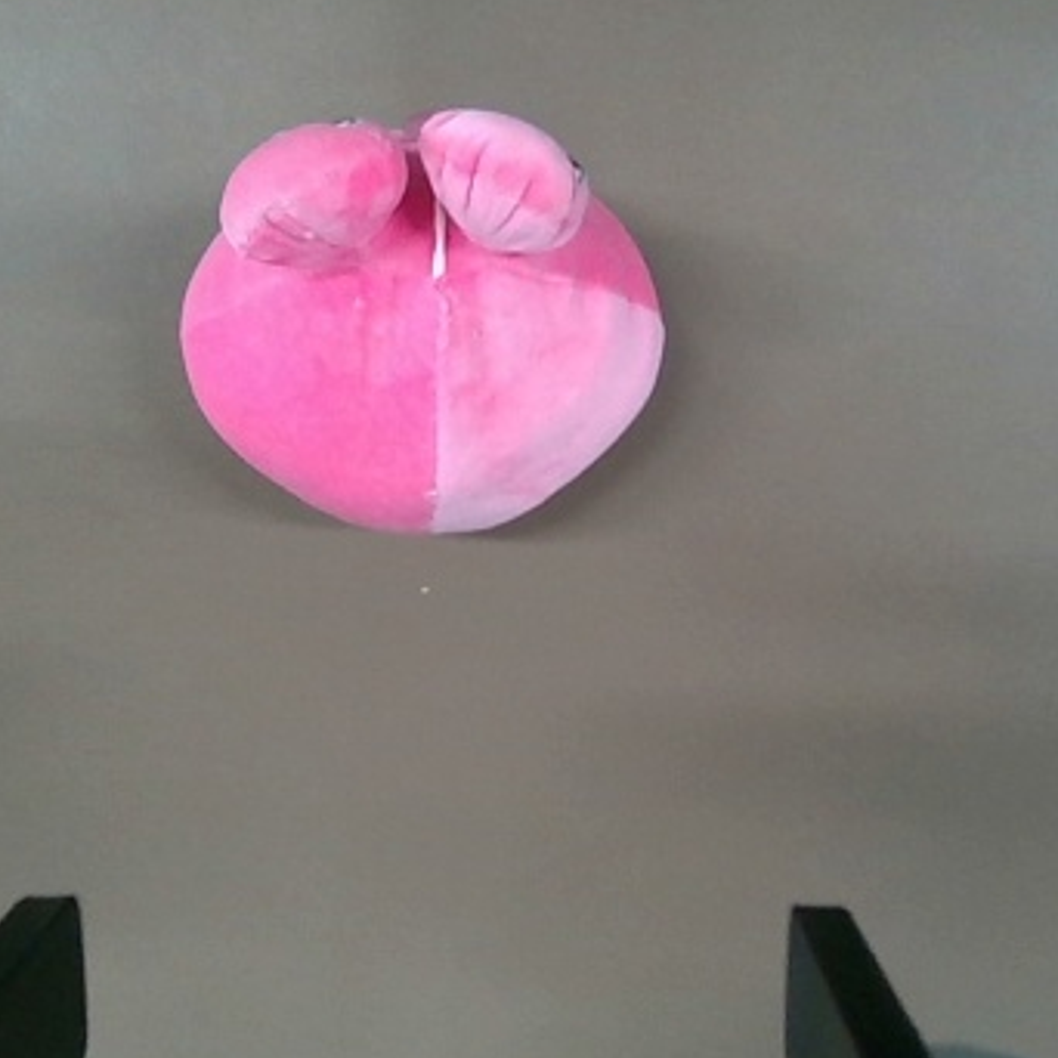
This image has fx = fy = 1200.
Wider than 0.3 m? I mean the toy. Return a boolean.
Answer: False
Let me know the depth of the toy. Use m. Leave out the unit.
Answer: 0.409
